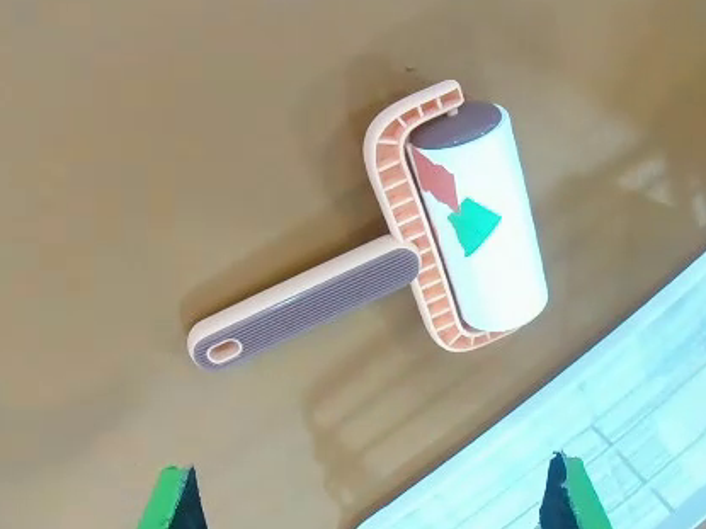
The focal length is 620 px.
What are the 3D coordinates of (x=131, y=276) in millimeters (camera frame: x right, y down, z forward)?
(-100, 4, 268)

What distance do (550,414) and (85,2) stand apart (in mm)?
364

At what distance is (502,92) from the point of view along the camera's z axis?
291 millimetres

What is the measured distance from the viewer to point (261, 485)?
347mm

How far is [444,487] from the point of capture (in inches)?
15.38

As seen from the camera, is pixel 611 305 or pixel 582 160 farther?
pixel 611 305

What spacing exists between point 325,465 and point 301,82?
0.727 ft

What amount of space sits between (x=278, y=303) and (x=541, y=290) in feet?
0.421

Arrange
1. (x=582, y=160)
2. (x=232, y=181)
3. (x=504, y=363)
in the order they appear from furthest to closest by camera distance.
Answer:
(x=504, y=363), (x=582, y=160), (x=232, y=181)

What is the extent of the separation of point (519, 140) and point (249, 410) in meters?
0.201

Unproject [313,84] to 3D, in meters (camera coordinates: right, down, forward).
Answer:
(-0.017, -0.078, 0.260)

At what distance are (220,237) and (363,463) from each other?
0.176m

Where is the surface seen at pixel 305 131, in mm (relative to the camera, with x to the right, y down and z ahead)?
(-21, -59, 268)

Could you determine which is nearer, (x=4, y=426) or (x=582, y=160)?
(x=4, y=426)

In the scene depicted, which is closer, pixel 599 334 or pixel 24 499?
pixel 24 499

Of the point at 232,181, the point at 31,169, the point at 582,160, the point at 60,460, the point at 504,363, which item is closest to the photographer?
the point at 31,169

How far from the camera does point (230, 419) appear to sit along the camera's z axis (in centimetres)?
31.9

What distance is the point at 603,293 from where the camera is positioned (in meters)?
0.373

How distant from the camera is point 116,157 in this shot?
244 millimetres

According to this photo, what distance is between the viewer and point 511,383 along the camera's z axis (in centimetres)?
37.9

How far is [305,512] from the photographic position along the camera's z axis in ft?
1.211

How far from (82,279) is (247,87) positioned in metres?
0.112

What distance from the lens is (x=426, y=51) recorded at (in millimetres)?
269
